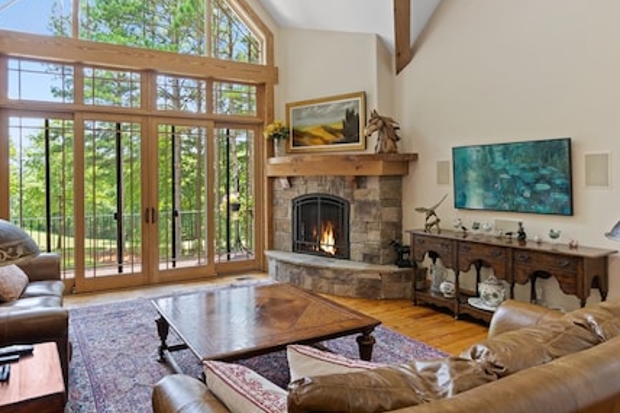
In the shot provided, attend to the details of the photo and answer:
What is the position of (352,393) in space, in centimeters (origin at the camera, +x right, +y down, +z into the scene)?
(9, 42, 99)

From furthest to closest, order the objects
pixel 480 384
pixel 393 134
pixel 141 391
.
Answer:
pixel 393 134 → pixel 141 391 → pixel 480 384

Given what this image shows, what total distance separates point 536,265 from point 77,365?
3768 mm

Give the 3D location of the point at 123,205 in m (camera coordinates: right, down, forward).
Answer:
(-2.35, -0.02, 5.13)

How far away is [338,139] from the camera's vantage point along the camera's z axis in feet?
18.2

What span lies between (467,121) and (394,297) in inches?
82.7

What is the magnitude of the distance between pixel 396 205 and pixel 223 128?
2.58 m

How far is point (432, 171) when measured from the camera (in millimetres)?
5034

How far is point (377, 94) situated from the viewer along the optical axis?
518 cm

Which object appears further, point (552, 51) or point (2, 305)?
point (552, 51)

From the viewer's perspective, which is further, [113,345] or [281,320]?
[113,345]

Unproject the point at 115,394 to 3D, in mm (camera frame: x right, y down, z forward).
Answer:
(-1270, 1219, 2686)

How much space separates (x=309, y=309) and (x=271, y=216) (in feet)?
10.4

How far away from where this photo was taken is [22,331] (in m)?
2.22

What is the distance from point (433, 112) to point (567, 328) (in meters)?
3.86

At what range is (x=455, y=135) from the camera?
478 centimetres

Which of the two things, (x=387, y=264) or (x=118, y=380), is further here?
(x=387, y=264)

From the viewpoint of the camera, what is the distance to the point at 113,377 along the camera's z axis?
114 inches

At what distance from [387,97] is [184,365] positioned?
3855 millimetres

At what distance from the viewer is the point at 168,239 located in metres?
5.48

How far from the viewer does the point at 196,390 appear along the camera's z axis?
1.46 m

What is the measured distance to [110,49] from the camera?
192 inches

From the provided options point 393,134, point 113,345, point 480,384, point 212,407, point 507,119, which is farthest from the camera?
point 393,134
